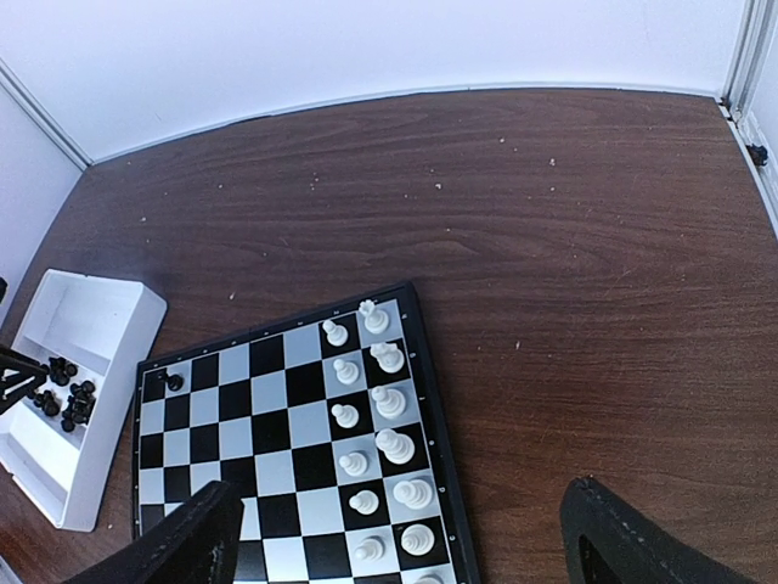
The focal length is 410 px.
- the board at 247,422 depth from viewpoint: 29.1 centimetres
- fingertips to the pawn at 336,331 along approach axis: 20.2 centimetres
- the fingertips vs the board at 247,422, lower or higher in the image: lower
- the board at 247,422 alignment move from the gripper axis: left: 11.5 centimetres; down: 12.3 centimetres
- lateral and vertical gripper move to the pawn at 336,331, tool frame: left: 4.6 centimetres; down: 6.3 centimetres
